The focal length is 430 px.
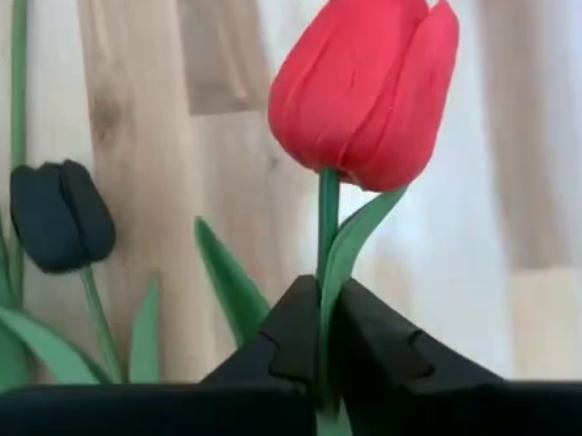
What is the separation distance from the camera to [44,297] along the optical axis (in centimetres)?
18.0

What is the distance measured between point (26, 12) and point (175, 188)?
10.2 centimetres

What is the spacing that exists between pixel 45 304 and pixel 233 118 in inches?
4.50

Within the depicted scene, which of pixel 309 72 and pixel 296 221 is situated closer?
pixel 309 72

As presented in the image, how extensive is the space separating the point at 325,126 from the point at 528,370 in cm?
16.4

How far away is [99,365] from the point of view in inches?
7.00

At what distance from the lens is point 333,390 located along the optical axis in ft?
0.287

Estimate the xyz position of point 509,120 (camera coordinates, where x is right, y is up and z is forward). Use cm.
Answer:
(9.6, 4.3, 18.8)

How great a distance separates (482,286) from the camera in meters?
0.185

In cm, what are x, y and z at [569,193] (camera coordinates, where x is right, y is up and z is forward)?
(12.3, 1.1, 18.8)

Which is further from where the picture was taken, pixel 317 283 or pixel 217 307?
pixel 217 307

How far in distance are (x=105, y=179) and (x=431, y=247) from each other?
0.145 meters

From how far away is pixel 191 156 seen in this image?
0.184 meters

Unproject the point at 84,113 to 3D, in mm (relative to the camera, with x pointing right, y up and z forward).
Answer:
(-90, 46, 183)

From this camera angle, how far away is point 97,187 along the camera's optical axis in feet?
0.597

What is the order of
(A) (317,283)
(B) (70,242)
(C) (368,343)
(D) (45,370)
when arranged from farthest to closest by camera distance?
(D) (45,370) > (B) (70,242) > (A) (317,283) > (C) (368,343)

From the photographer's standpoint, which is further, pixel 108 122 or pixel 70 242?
pixel 108 122

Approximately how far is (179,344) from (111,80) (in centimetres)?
11.9

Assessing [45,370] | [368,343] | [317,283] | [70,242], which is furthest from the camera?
[45,370]

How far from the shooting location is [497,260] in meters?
0.186

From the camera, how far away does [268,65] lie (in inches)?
7.31

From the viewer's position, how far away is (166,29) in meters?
0.185

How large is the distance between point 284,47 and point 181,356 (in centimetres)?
14.1
